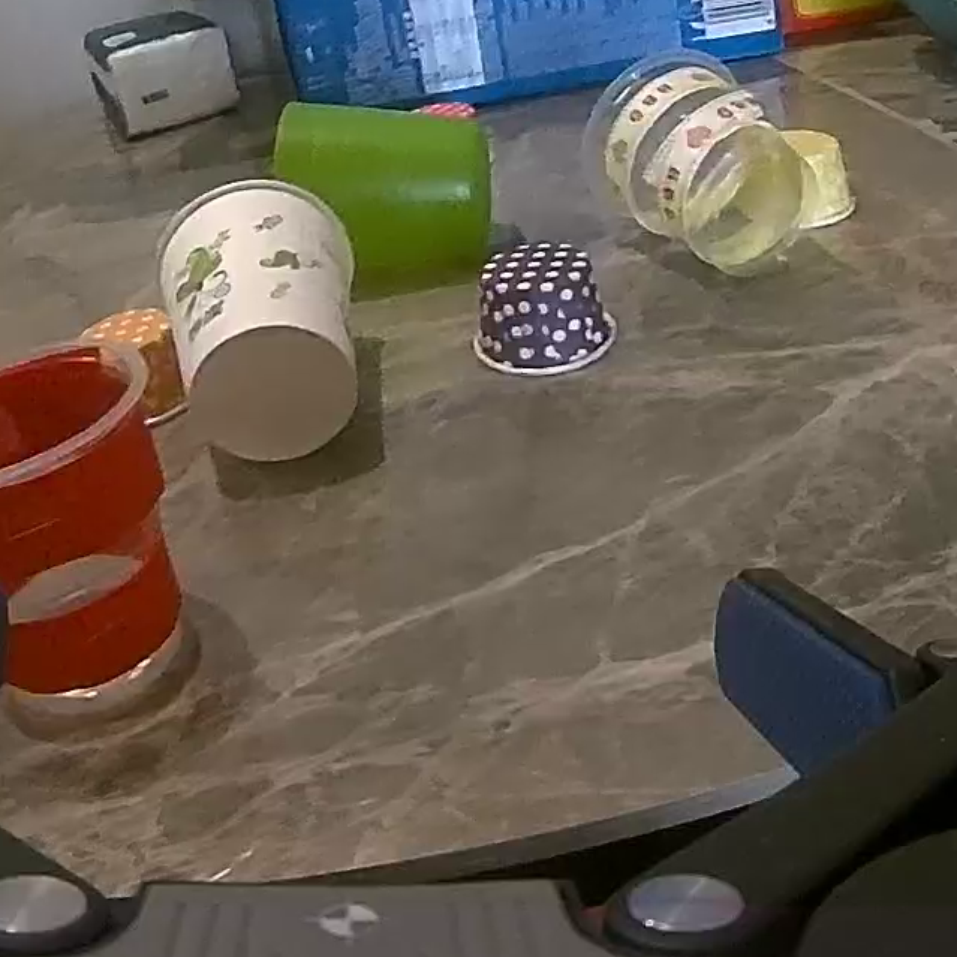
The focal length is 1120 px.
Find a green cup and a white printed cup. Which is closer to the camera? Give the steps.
Green cup: pixel (406, 181), depth ≈ 44.2 cm
White printed cup: pixel (256, 262), depth ≈ 35.2 cm
Comparison: 35.2 < 44.2
Answer: white printed cup
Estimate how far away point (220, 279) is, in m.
0.351
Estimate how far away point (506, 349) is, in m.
0.375
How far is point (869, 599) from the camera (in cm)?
24.4
